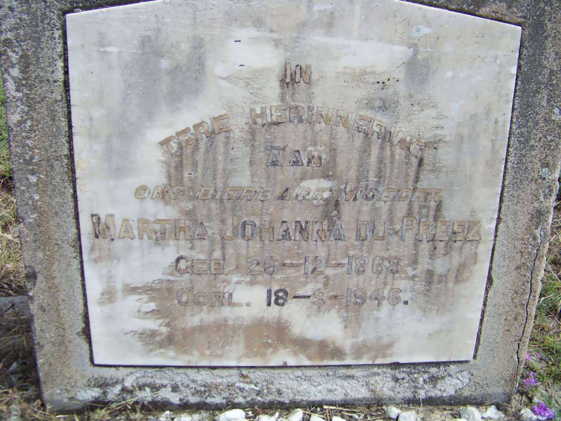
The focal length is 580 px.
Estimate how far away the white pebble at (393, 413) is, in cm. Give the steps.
Opposite edges: (385, 412), (401, 412)
Actual size ≈ 2.7 cm
Size in the image = 401 - 385 = 16 px
Distance = focal length × actual size / size in the image = 580 × 2.7 / 16 = 97.9 cm
